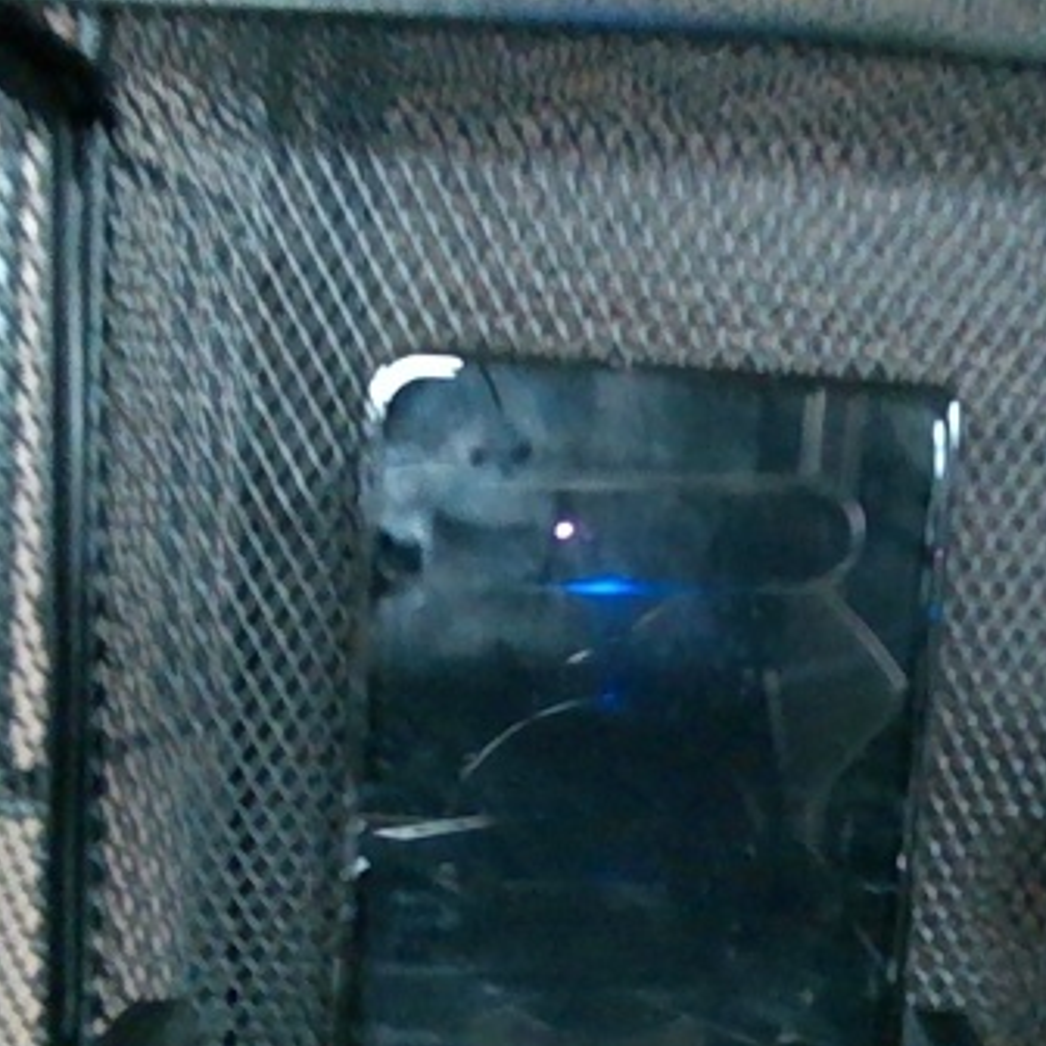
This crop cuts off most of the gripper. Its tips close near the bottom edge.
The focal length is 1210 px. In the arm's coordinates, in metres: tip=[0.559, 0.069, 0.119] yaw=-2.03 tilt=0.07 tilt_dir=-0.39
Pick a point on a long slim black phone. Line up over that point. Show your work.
Long slim black phone: at (633, 876)
Where the gripper would land: (560, 1037)
Gap right in the image: about 0.010 m
Gap up in the image: about 0.026 m
Image right, in the arm's axes = (cos(yaw), sin(yaw)) = (cos(-2.03), sin(-2.03)) = (-0.443, -0.896)
Image up, in the arm's axes = (-sin(yaw), cos(yaw)) = (0.896, -0.443)
Move = gap right * image right + gap up * image up = 0.010 * (-0.443, -0.896) + 0.026 * (0.896, -0.443) = (0.019, -0.020) m
Target = tip + move = (0.559, 0.069) + (0.019, -0.020) = (0.578, 0.049) m
Length of the move = sqrt(0.019^2 + (-0.020)^2) = 0.028 m
Already lined up (within 0.02 m)? 0.028 >= 0.02, so no
